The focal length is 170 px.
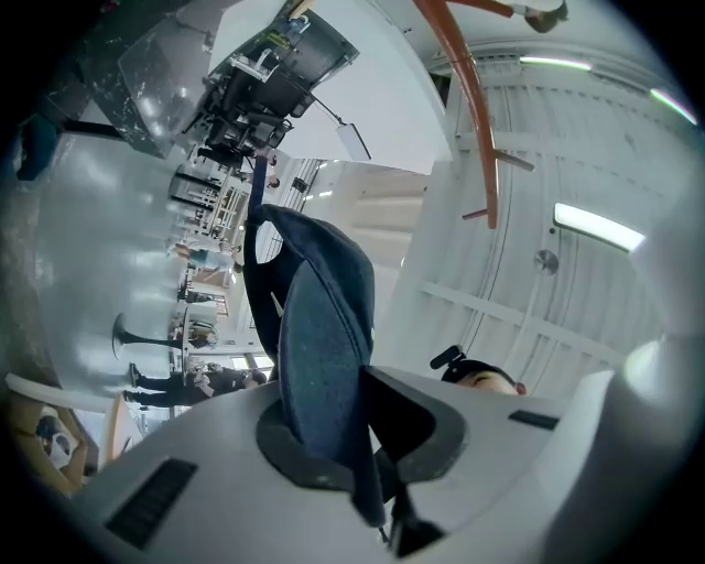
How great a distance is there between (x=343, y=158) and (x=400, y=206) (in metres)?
3.40

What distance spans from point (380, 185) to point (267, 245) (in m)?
5.44

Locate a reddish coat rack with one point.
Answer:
(476,121)

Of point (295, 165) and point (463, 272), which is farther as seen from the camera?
point (295, 165)

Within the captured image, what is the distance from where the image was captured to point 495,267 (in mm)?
1329

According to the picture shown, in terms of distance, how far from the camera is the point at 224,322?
5.60 metres

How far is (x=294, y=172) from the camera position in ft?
18.71

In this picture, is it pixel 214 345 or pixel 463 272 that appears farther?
pixel 214 345

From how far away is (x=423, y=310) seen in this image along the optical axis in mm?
1746

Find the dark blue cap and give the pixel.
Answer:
[318, 320]

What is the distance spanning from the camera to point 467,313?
144.5cm

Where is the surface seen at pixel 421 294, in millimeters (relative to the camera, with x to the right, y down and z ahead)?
(714, 115, 1712)

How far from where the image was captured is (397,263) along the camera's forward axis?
582.8 cm

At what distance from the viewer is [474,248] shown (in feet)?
4.88

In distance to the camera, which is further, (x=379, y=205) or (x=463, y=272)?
(x=379, y=205)

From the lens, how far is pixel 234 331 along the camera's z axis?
5.50 meters

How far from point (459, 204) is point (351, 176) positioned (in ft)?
23.16

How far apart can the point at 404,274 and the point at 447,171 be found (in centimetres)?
130.2

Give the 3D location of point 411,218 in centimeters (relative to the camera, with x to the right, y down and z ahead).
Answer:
(207.4, -240.2, 569.2)
